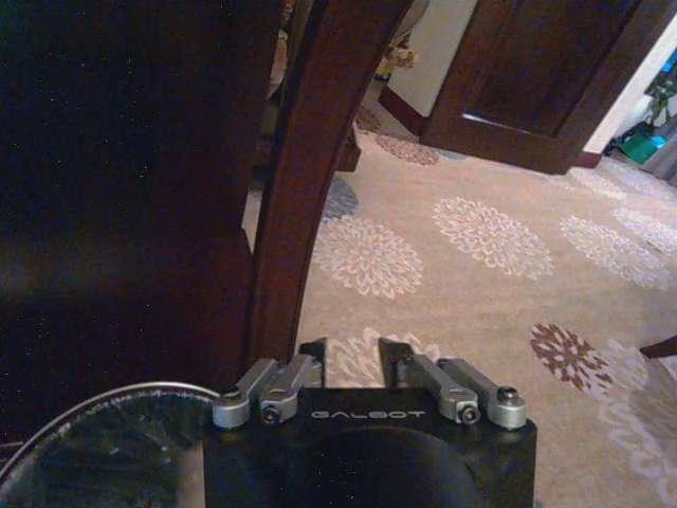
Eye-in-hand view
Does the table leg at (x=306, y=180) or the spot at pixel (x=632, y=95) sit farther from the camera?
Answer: The spot at pixel (x=632, y=95) is further.
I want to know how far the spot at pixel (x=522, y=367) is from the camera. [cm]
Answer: The camera is 94.4 cm from the spot at pixel (x=522, y=367).
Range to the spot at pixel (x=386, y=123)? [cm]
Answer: Maybe 197.8 cm.
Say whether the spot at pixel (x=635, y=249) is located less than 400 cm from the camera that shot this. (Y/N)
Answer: Y
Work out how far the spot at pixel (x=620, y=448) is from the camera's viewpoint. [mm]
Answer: The depth is 843 mm.
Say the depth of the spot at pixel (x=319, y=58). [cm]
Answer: The camera is 35.3 cm from the spot at pixel (x=319, y=58).
